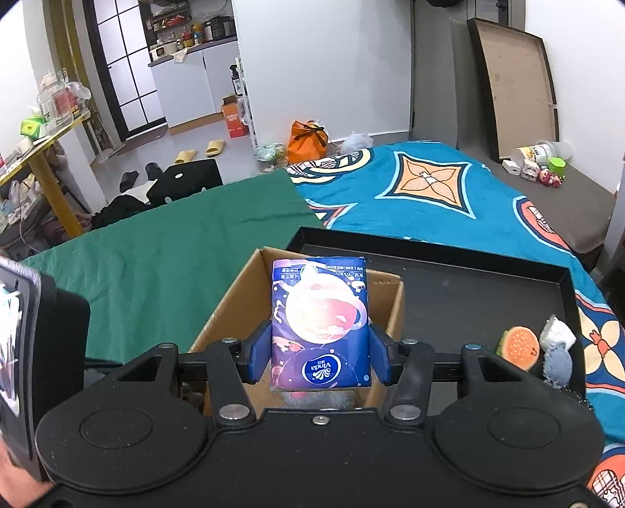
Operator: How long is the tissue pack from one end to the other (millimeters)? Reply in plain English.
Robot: The longest measurement of the tissue pack is around 56 mm.
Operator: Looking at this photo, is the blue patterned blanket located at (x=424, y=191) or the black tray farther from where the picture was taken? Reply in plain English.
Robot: Out of the blue patterned blanket and the black tray, the one further from the camera is the blue patterned blanket.
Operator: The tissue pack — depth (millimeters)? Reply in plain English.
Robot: The tissue pack lies at roughly 118 mm from the camera.
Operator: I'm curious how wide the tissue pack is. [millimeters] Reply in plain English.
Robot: The tissue pack measures 40 mm across.
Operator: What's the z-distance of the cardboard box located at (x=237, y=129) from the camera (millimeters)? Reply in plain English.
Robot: From the lens, the cardboard box located at (x=237, y=129) is about 1758 mm away.
